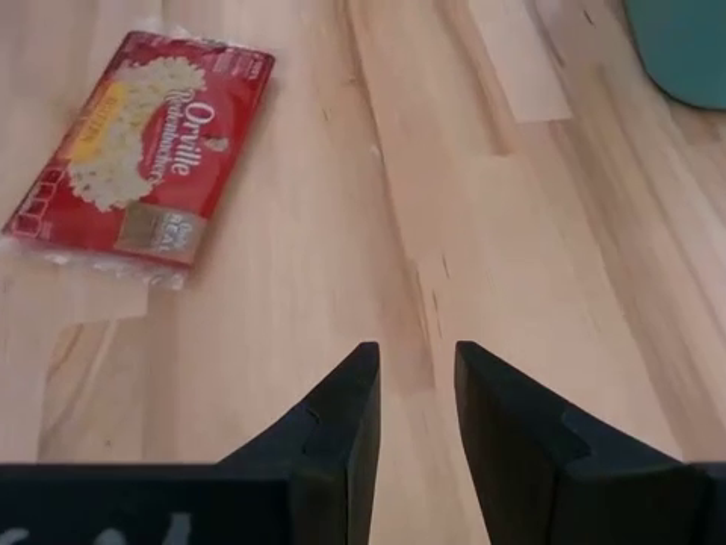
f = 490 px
does the point at <672, 438> sit further than 400 mm away from the lens
(yes/no) -> No.
does the point at <701, 102> sit further than 200 mm away from the lens
(yes/no) -> Yes.
does the point at <97, 212> sit further than 110 mm away from the lens
(yes/no) -> Yes.
does the point at <61, 277> sit further than 560 mm away from the lens
(yes/no) -> No.
does the point at <360, 152> sit further than 100 mm away from the lens
(yes/no) -> Yes.
does the point at <250, 274> sit further than 600 mm away from the lens
(yes/no) -> No.
What's the depth to the point at <194, 133>? Answer in mm. -> About 289 mm.
